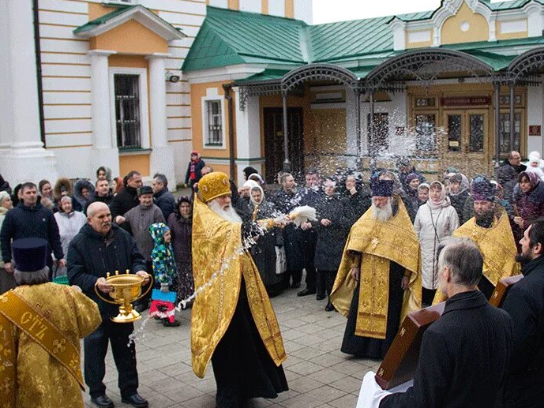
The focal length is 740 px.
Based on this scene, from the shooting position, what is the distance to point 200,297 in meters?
6.01

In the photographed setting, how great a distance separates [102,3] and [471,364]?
17.7 meters

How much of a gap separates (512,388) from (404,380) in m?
0.83

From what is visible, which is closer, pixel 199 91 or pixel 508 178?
pixel 508 178

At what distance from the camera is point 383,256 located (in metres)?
7.03

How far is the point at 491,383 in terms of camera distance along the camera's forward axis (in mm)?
3297

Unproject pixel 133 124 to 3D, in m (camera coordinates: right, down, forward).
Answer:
(-3.71, -2.15, 20.24)

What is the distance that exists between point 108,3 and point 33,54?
2.98m

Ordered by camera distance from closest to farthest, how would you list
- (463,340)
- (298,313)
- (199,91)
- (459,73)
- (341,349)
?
(463,340) < (341,349) < (298,313) < (459,73) < (199,91)

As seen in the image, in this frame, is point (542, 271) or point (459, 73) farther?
point (459, 73)

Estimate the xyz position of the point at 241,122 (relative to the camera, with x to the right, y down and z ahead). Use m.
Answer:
(-0.81, -2.21, 20.27)

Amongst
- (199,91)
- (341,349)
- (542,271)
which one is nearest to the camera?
(542,271)

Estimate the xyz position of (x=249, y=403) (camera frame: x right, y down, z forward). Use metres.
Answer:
(-0.18, 1.67, 6.19)

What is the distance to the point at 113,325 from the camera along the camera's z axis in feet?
20.4

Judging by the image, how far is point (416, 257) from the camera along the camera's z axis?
7.05m

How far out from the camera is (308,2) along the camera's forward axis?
82.8ft

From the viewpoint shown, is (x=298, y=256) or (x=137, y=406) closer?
(x=137, y=406)

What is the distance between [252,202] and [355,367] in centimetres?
324

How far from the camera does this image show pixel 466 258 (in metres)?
3.29

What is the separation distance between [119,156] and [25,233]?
37.2ft

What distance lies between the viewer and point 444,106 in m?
17.9

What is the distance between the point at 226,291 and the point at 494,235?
2555mm

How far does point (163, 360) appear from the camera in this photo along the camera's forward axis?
7501 mm
